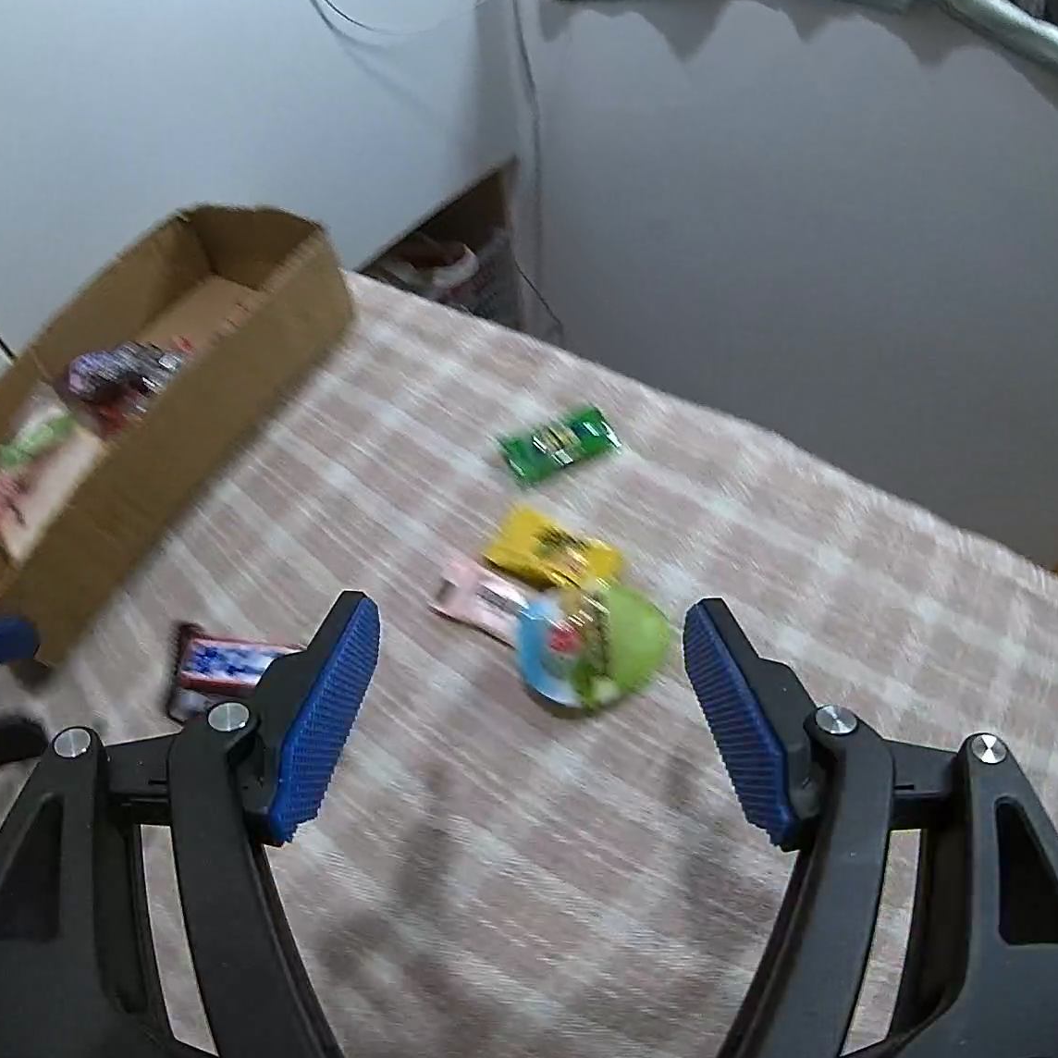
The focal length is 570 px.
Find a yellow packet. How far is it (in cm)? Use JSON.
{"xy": [534, 547], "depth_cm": 20.6}
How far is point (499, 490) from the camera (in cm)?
22.9
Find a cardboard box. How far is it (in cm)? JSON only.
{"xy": [226, 281], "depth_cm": 34.3}
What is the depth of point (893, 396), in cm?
59.7
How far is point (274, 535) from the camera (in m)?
0.227
